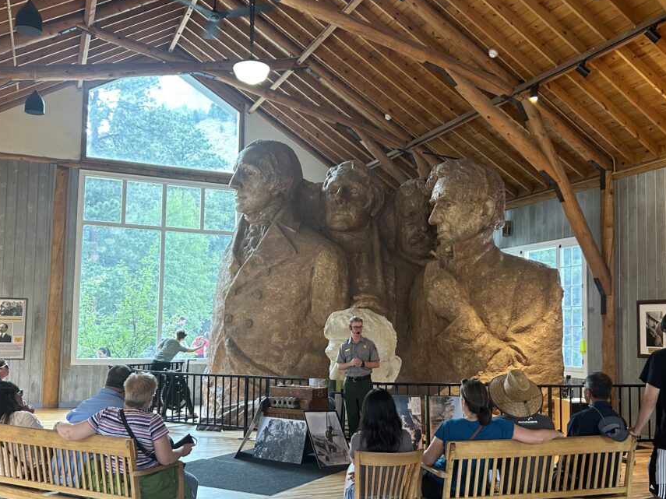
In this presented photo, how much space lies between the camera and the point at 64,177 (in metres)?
13.8

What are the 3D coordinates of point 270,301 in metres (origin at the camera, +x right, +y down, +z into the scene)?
(-0.87, 0.73, 9.78)

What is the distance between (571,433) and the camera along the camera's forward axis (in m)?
4.25

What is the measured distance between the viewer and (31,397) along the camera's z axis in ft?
43.7

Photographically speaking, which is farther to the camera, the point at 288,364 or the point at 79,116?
the point at 79,116

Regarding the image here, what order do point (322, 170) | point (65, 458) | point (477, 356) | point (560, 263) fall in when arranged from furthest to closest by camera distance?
point (322, 170) > point (560, 263) > point (477, 356) > point (65, 458)

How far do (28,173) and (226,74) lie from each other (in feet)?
14.1

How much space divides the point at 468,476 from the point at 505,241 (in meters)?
10.6

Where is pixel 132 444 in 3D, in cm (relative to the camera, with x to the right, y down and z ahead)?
(-103, 101, 361)

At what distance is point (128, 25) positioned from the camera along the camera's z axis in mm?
12650

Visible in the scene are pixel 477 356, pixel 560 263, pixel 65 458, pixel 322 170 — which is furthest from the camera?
pixel 322 170

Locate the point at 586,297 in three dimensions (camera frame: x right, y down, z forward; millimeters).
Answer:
(4321, 821, 11630)

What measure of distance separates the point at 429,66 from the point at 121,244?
721 centimetres

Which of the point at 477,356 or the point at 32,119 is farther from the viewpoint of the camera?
the point at 32,119

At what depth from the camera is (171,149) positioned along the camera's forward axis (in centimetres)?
1487

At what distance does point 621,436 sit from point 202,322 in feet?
38.4

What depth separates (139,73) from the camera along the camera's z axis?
38.1 feet

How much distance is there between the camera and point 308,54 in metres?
12.2

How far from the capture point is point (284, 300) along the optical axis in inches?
386

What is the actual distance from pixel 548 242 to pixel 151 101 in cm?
852

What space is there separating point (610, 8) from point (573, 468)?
6.40m

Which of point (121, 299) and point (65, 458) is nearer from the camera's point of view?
point (65, 458)

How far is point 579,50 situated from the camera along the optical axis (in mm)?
9052
